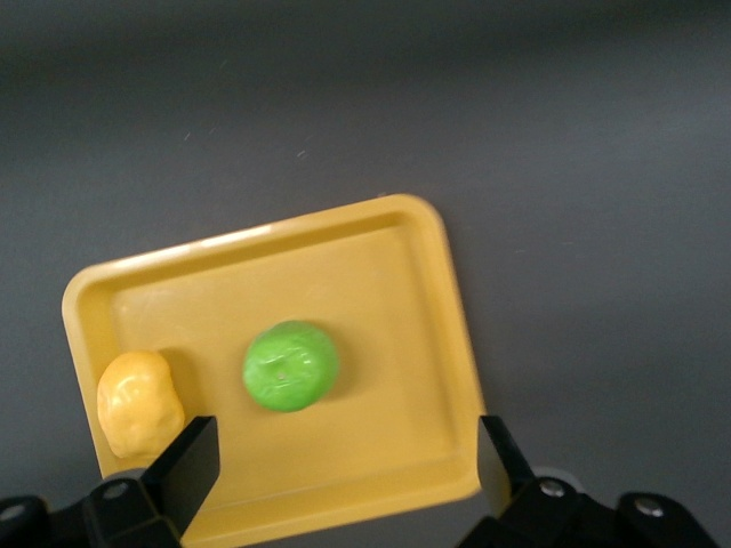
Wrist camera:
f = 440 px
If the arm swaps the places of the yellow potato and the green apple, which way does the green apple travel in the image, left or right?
Left.

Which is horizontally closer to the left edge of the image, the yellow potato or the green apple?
The yellow potato.

